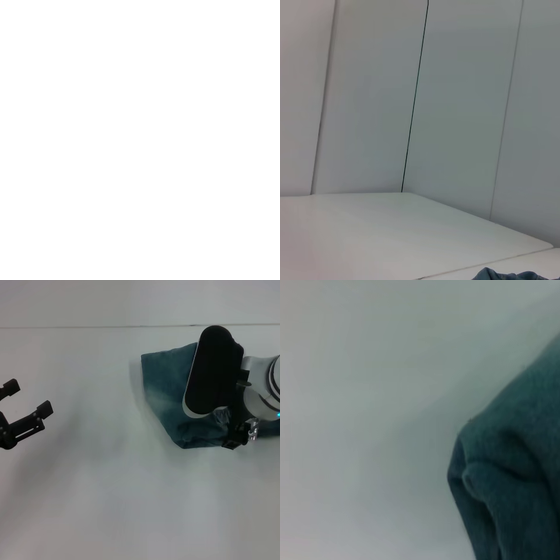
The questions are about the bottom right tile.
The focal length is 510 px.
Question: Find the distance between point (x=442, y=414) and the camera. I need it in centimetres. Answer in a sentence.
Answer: Looking through the camera, point (x=442, y=414) is about 22.2 centimetres away.

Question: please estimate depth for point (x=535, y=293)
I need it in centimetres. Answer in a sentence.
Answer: The range from the camera to point (x=535, y=293) is 24.5 centimetres.

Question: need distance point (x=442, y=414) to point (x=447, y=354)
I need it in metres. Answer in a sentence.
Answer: Measured point to point, point (x=442, y=414) and point (x=447, y=354) are 0.027 metres apart.

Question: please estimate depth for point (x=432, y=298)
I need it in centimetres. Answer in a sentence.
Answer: Seen from the camera, point (x=432, y=298) lies at a depth of 22.9 centimetres.

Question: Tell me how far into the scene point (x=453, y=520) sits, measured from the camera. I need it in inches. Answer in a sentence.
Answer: The distance from the camera to point (x=453, y=520) is 8.6 inches.

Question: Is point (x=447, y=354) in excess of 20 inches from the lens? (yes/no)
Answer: no

